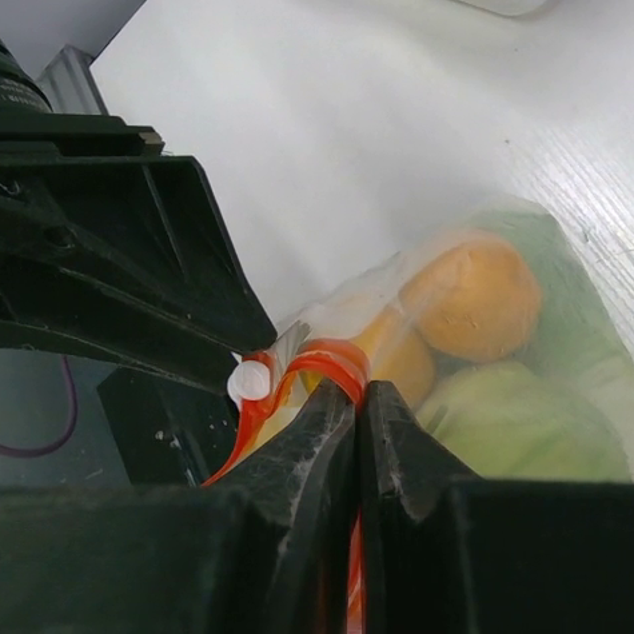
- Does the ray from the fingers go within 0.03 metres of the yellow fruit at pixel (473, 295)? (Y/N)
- N
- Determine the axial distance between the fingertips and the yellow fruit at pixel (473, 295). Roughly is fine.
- For the fingertips to be even with the yellow fruit at pixel (473, 295), the arm must advance 0.08 metres.
